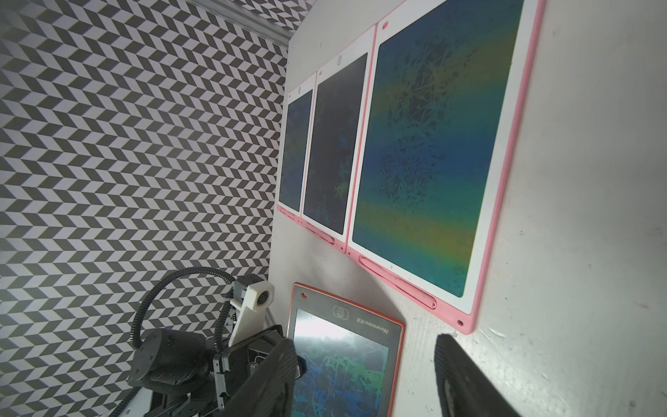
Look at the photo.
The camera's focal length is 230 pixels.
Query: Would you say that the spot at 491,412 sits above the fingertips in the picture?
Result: No.
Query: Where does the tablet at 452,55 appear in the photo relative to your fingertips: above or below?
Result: The tablet at 452,55 appears above the fingertips in the photo.
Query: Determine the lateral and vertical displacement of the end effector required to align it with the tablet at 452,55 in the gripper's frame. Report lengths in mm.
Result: It's 93 millimetres right and 111 millimetres up.
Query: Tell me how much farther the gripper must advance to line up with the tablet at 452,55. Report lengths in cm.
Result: 17 centimetres from the fingertips.
